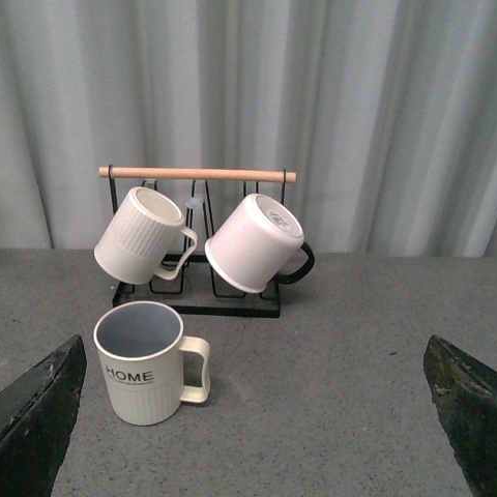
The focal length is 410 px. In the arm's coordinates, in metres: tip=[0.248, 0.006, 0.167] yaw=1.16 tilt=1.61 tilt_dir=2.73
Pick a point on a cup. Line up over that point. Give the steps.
Cup: at (140, 339)
Going straight down, the gripper lands: below the image
Error right in the image: about -0.094 m
Error up in the image: about 0.270 m
Image right, in the arm's axes = (cos(yaw), sin(yaw)) = (cos(1.16), sin(1.16)) = (0.399, 0.917)
Image up, in the arm's axes = (-sin(yaw), cos(yaw)) = (-0.917, 0.399)
Move = error right * image right + error up * image up = -0.094 * (0.399, 0.917) + 0.270 * (-0.917, 0.399) = (-0.285, 0.022) m
Goal = tip + move = (0.248, 0.006) + (-0.285, 0.022) = (-0.037, 0.028) m
Length of the move = sqrt((-0.285)^2 + 0.022^2) = 0.286 m
Lined up before the move (within 0.02 m)? 0.286 >= 0.02, so no
